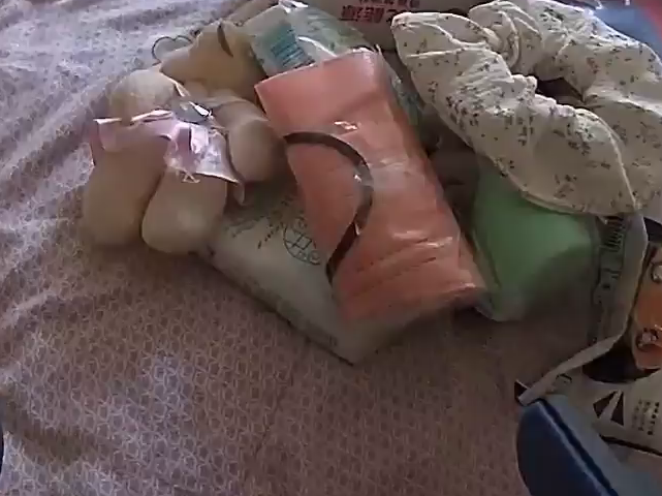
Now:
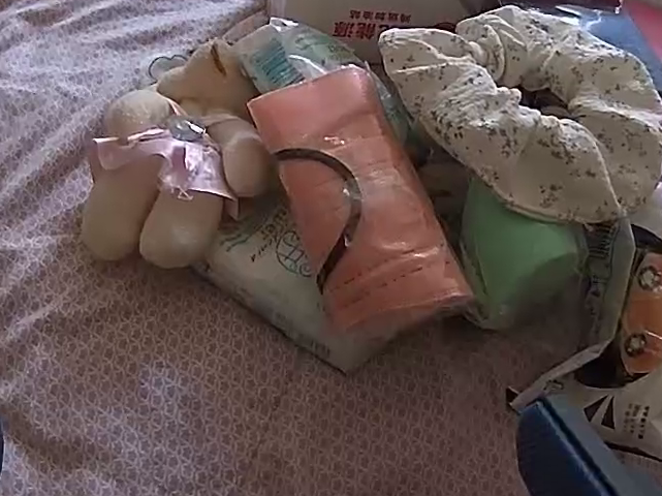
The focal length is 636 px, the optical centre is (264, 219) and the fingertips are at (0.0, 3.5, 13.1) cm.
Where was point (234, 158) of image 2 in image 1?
[240, 141]
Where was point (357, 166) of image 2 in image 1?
[369, 152]
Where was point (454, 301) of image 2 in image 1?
[467, 292]
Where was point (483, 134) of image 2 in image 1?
[500, 122]
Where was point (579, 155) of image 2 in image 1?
[595, 146]
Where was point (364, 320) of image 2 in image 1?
[374, 310]
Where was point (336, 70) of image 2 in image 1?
[346, 54]
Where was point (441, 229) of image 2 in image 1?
[454, 218]
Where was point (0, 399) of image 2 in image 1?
out of view
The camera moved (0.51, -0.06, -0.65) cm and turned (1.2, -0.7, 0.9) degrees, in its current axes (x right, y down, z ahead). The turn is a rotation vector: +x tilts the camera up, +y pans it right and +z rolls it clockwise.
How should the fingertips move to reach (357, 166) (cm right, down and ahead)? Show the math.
In image 1: (369, 152)
Lens distortion: small
Corrected for the turn = (369, 152) rotated by (-1.2, 0.7, -0.9) degrees = (376, 164)
Disparity in x = 376 - 357 = 19 px
Pixels from centre = 376 - 264 = 112 px
Depth = (focal length · move right - pixels from centre · move ahead) / disparity = (636 · 0.51 - 112 · (-0.65)) / 19 = (324.36 - (-72.8)) / 19 = 397.16 / 19 = 20.9 cm
Right of the camera = (x - centre x) · depth / focal length = (357 - 264) · 20.9 / 636 = 3.1 cm
Down from the camera = (y - centre y) · depth / focal length = (166 - 219) · 20.9 / 636 = -1.7 cm
Offset = (right, down, depth) - fingertips = (3.1, -1.7, 20.9) - (0.0, 3.5, 13.1) = (3.1, -5.2, 7.8) cm
If I closed now, would that point be between the fingertips? no
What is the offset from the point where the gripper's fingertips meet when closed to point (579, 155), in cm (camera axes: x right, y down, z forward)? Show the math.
In image 1: (595, 146)
Lens distortion: too large to triangulate
Depth ≈ 18.9 cm
Right of the camera ≈ 10.3 cm
Down from the camera ≈ -2.1 cm
Offset = (right, down, depth) - fingertips = (10.3, -2.1, 18.9) - (0.0, 3.5, 13.1) = (10.3, -5.6, 5.8) cm
If I closed now, would that point be between the fingertips? no
